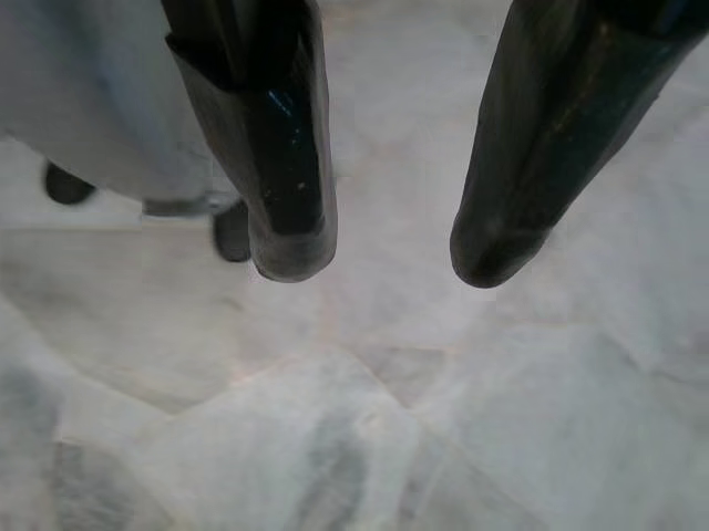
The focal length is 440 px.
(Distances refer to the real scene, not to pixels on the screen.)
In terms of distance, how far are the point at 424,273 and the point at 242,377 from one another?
0.29 m

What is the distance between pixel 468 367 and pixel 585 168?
59.5cm

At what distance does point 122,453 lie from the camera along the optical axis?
58.2 cm

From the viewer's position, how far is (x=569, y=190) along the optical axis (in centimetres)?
6.4

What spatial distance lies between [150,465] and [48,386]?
0.17m

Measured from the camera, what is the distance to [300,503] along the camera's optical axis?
60.0 centimetres

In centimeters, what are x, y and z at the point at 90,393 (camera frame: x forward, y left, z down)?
(58.0, 35.6, 16.3)

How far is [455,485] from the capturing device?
24.36 inches

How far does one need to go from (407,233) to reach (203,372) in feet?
1.11

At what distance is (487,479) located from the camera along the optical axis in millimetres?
623

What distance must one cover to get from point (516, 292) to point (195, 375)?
1.527 feet

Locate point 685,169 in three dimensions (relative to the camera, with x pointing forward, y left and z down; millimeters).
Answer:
(793, -606, -189)

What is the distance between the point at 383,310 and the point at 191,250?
0.28 m

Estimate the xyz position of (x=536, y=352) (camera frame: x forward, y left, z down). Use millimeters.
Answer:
(632, -262, 117)

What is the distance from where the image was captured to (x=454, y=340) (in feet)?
2.04

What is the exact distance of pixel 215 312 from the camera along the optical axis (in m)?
0.59

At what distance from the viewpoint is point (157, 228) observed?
0.59 meters

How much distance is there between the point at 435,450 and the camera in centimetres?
61.7
